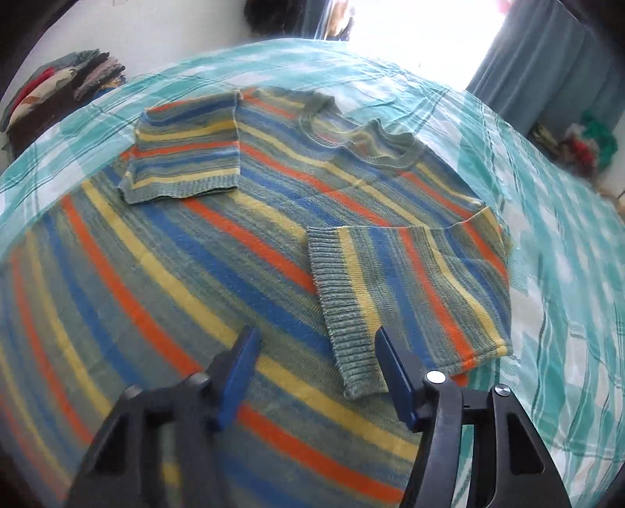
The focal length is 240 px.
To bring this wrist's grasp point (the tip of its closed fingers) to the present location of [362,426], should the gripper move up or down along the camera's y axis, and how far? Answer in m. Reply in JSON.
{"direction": "down", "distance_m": 0.044}

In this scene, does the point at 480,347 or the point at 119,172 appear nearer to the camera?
the point at 480,347

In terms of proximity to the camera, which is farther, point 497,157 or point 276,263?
point 497,157

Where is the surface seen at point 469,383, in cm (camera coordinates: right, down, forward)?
(10.8, 8.1, 13.1)

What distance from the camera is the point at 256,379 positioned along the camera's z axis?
107mm

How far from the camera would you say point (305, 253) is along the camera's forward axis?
0.15m

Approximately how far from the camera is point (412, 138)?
25.4 cm

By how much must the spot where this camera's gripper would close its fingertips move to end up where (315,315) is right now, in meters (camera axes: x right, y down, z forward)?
(-0.002, -0.010, 0.003)

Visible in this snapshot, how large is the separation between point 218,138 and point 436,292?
0.765ft

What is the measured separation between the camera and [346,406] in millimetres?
108

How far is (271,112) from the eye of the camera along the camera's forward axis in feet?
0.80

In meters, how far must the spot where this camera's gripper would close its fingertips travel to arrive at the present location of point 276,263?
0.05

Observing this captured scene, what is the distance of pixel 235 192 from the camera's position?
16.9 cm

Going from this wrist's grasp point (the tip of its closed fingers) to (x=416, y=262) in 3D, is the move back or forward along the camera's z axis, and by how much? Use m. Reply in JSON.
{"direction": "forward", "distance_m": 0.032}

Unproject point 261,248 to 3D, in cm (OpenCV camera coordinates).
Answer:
(-3.4, -1.2, 14.7)

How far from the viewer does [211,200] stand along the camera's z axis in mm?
160

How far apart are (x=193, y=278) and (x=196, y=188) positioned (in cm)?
8.1

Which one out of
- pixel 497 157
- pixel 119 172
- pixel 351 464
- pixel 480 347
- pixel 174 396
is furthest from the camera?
pixel 497 157

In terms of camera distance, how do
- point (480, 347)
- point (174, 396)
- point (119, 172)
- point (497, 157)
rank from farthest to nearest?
point (497, 157) → point (119, 172) → point (480, 347) → point (174, 396)

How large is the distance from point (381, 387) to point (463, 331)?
69 mm

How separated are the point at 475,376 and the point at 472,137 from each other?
51.1cm

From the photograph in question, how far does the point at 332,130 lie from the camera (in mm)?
245

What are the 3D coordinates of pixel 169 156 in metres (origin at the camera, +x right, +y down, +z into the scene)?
(-0.139, -0.106, 0.179)

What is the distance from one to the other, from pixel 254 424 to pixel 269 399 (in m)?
0.01

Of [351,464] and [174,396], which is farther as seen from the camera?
[351,464]

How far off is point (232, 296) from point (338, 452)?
0.10 metres

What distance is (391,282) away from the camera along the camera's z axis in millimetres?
149
